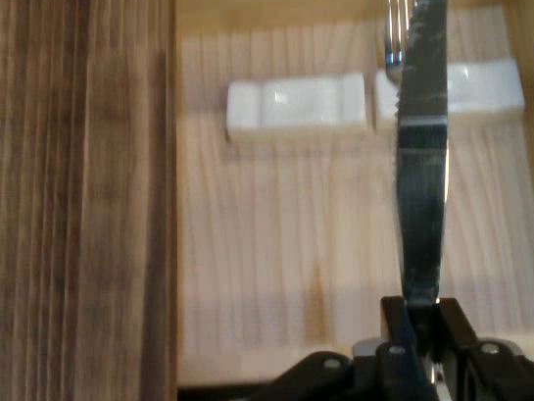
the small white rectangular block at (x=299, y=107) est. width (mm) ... 45
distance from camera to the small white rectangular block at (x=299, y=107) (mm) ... 438
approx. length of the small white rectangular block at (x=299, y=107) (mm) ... 102
